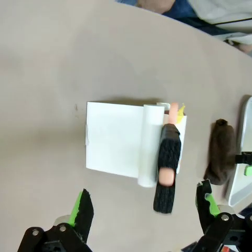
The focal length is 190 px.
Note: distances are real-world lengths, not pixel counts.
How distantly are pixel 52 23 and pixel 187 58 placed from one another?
0.26 m

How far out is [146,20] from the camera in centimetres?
29.3

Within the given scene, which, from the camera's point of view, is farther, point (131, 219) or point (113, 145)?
point (131, 219)

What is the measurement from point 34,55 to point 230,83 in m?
0.46

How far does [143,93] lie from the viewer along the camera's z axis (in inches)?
12.51

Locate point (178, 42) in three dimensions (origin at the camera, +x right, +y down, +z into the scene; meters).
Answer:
(0.100, -0.161, 0.333)

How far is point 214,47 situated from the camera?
38.7 cm

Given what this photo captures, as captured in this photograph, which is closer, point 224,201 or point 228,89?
point 228,89

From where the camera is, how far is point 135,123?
0.25 meters

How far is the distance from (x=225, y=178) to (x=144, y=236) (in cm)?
25.4

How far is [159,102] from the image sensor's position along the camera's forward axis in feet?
1.11

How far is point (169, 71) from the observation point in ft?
1.10

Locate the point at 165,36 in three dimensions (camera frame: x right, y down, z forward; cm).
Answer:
(7.2, -16.4, 31.7)

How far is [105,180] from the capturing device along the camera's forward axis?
1.035 ft

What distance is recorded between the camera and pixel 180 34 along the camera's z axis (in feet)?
1.09

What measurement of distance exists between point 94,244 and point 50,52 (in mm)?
356

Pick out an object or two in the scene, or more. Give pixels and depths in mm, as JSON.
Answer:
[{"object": "white stand", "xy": [115, 139], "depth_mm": 266}, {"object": "lint roller", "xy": [168, 158], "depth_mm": 174}]

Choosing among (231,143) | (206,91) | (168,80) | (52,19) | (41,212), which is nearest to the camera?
(52,19)
